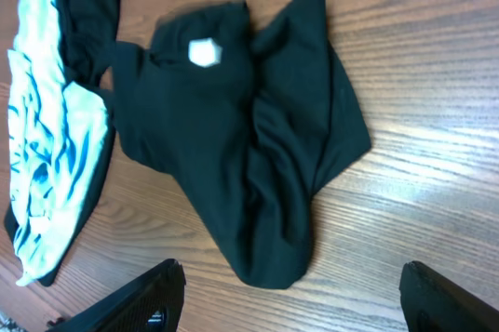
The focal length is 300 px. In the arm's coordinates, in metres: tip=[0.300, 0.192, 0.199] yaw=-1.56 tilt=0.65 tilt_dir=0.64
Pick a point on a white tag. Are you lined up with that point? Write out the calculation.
White tag: pixel (204, 49)
Spot straight below the gripper: (382, 220)
Offset right in the picture: about -0.172 m
Offset up in the picture: about 0.176 m
Picture right, in the arm's axes = (cos(yaw), sin(yaw)) = (cos(-1.56), sin(-1.56)) = (0.011, -1.000)
Picture up, in the arm's axes = (-sin(yaw), cos(yaw)) = (1.000, 0.011)
Move = offset right * picture right + offset up * picture up = -0.172 * (0.011, -1.000) + 0.176 * (1.000, 0.011) = (0.174, 0.174) m
Goal = tip + move = (0.300, 0.192) + (0.174, 0.174) = (0.474, 0.366) m
Distance to move = sqrt(0.174^2 + 0.174^2) = 0.246 m
Lined up (within 0.02 m)? 0.246 >= 0.02, so no
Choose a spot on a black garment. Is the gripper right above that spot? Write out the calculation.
Black garment: pixel (248, 126)
Spot straight below the gripper: (382, 220)
Offset right in the picture: about -0.118 m
Offset up in the picture: about 0.089 m
Picture right, in the arm's axes = (cos(yaw), sin(yaw)) = (cos(-1.56), sin(-1.56)) = (0.011, -1.000)
Picture up, in the arm's axes = (-sin(yaw), cos(yaw)) = (1.000, 0.011)
Move = offset right * picture right + offset up * picture up = -0.118 * (0.011, -1.000) + 0.089 * (1.000, 0.011) = (0.088, 0.119) m
Goal = tip + move = (0.300, 0.192) + (0.088, 0.119) = (0.388, 0.311) m
Distance to move = sqrt(0.088^2 + 0.119^2) = 0.148 m
Lined up (within 0.02 m)? 0.148 >= 0.02, so no
